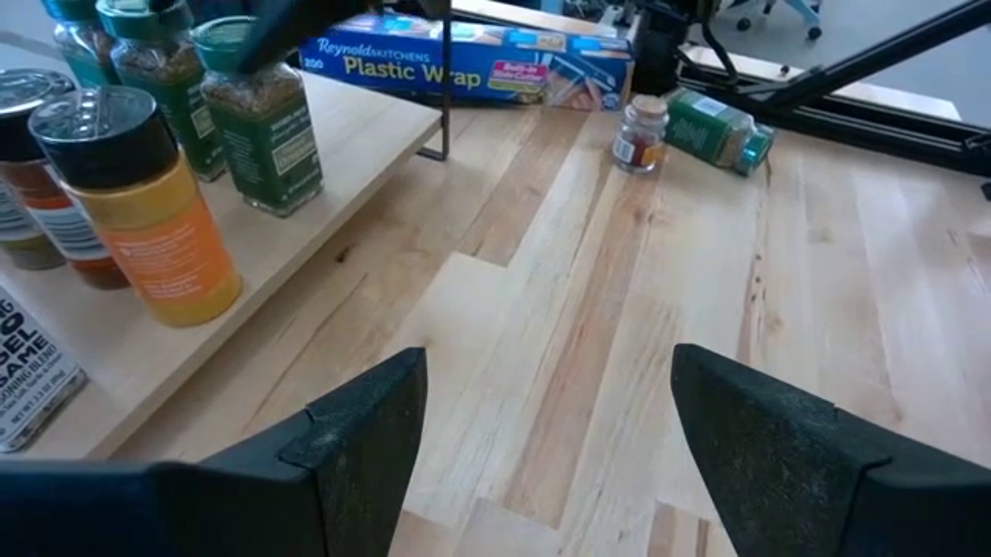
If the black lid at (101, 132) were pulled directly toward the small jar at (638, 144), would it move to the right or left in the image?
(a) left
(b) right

(b)

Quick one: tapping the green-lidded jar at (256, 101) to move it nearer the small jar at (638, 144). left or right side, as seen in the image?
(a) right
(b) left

(b)

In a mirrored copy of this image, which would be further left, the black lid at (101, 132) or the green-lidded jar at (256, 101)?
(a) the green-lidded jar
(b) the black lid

(a)

